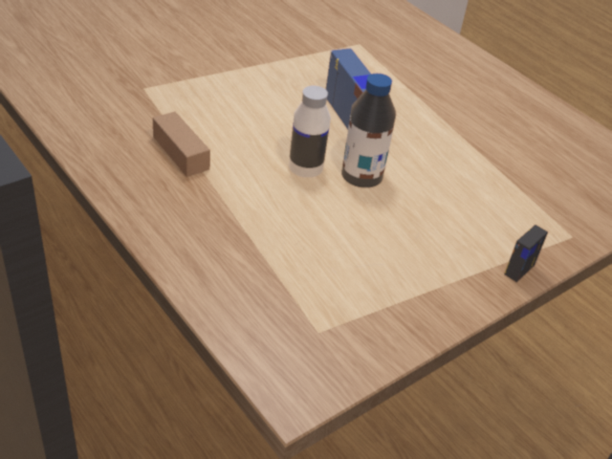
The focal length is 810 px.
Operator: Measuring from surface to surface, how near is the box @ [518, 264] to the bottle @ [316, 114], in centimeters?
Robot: 26 cm
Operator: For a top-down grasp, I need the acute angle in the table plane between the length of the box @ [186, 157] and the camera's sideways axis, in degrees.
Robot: 56 deg
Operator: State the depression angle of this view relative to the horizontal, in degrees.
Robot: 42 deg
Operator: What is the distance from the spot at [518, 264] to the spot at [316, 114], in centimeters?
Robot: 30 cm
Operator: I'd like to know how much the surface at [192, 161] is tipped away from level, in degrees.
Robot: 89 deg
